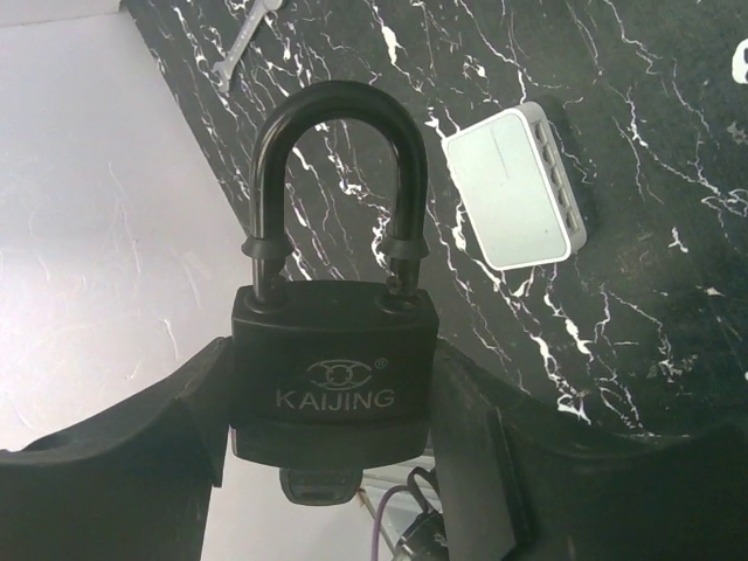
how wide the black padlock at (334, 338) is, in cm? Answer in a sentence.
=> A grasp on the black padlock at (334, 338) requires a jaw opening of about 4.1cm.
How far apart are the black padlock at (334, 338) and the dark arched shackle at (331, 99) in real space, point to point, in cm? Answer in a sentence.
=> Measured in 3D, the distance from the black padlock at (334, 338) to the dark arched shackle at (331, 99) is 5.5cm.
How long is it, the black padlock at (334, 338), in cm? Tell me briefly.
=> End to end, the black padlock at (334, 338) spans about 10.0cm.
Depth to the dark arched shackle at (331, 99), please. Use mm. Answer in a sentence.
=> In this image, the depth of the dark arched shackle at (331, 99) is roughly 110mm.
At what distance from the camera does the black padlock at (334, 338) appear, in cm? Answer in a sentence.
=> Looking through the camera, the black padlock at (334, 338) is about 12.5cm away.
